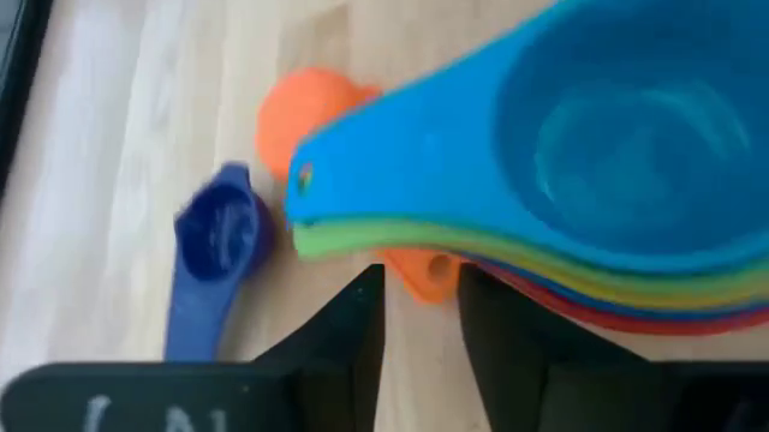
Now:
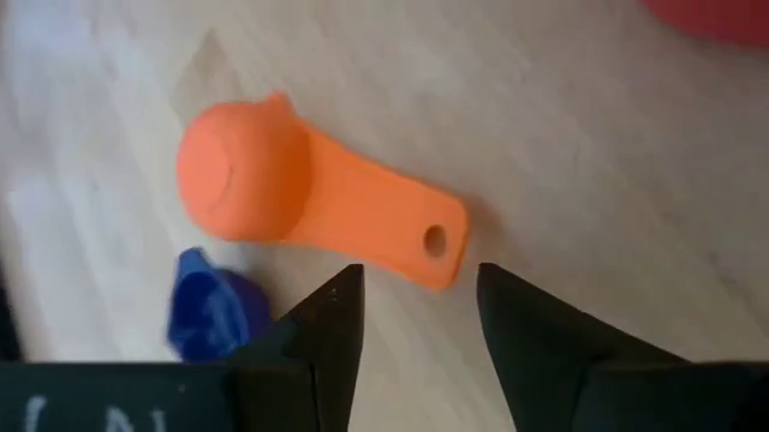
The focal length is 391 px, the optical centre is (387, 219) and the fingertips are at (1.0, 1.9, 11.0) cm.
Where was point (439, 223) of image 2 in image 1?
[444, 253]
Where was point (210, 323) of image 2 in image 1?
[217, 228]
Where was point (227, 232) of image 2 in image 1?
[281, 169]
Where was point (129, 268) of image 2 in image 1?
[163, 133]
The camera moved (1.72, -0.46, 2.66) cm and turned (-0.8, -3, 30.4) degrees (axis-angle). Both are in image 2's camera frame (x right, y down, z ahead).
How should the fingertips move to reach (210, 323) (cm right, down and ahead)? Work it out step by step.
Same point in image 1: (217, 228)
Lens distortion: small
Corrected for the turn = (217, 228) rotated by (0.8, 3, -30.4) degrees = (266, 300)
Parallax in x = 266 - 210 = 56 px
Pixels from centre = 266 - 387 = -121 px
Depth = (focal length * move right - pixels from centre * move ahead) / parallax = (391 * 1.72 - (-121) * 2.66) / 56 = (672.52 - (-321.86)) / 56 = 994.38 / 56 = 17.8 cm
Right of the camera = (x - centre x) * depth / focal length = (210 - 387) * 17.8 / 391 = -8.1 cm
Down from the camera = (y - centre y) * depth / focal length = (323 - 219) * 17.8 / 391 = 4.7 cm
From the fingertips = (right, down, depth) - fingertips = (-8.1, 4.7, 17.8) - (1.0, 1.9, 11.0) = (-9.1, 2.8, 6.8) cm
Is that point where the fingertips would close? no
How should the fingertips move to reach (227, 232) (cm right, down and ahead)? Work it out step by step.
Same point in image 1: (281, 169)
Lens distortion: small
Corrected for the turn = (281, 169) rotated by (0.8, 3, -30.4) degrees = (290, 219)
Parallax in x = 290 - 227 = 63 px
Pixels from centre = 290 - 387 = -97 px
Depth = (focal length * move right - pixels from centre * move ahead) / parallax = (391 * 1.72 - (-97) * 2.66) / 63 = (672.52 - (-258.02)) / 63 = 930.54 / 63 = 14.8 cm
Right of the camera = (x - centre x) * depth / focal length = (227 - 387) * 14.8 / 391 = -6.1 cm
Down from the camera = (y - centre y) * depth / focal length = (232 - 219) * 14.8 / 391 = 0.5 cm
From the fingertips = (right, down, depth) - fingertips = (-6.1, 0.5, 14.8) - (1.0, 1.9, 11.0) = (-7.1, -1.4, 3.8) cm
Is that point where the fingertips would close? no
